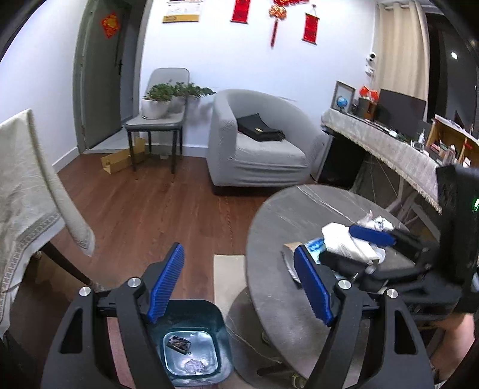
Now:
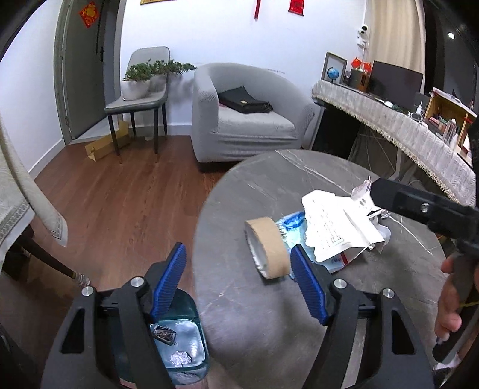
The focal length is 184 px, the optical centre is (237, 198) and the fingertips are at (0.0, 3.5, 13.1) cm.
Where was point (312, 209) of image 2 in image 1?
[329, 236]
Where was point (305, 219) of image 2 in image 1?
[324, 243]
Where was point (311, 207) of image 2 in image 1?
[328, 235]
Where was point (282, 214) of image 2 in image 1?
[306, 240]
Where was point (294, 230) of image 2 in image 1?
[316, 251]
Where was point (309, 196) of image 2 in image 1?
[327, 227]
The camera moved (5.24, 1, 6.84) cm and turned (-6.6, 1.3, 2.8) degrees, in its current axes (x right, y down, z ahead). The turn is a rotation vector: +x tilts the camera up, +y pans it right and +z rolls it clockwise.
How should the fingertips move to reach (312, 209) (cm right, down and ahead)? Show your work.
In image 1: (329, 236)
Lens distortion: too large to triangulate
Estimated depth ≈ 17.3 cm
Right of the camera ≈ 7.4 cm
Down from the camera ≈ 1.1 cm
From the fingertips = (right, down, depth) − fingertips = (7.4, 1.1, 17.3) − (0.0, 3.5, 13.1) = (7.4, -2.4, 4.2) cm
Between the fingers? no
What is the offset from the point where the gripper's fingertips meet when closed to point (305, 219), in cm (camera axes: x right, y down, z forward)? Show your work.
In image 1: (324, 243)
Lens distortion: too large to triangulate
Estimated depth ≈ 18.8 cm
Right of the camera ≈ 7.3 cm
Down from the camera ≈ 2.3 cm
From the fingertips = (right, down, depth) − fingertips = (7.3, 2.3, 18.8) − (0.0, 3.5, 13.1) = (7.3, -1.2, 5.7) cm
Between the fingers? no
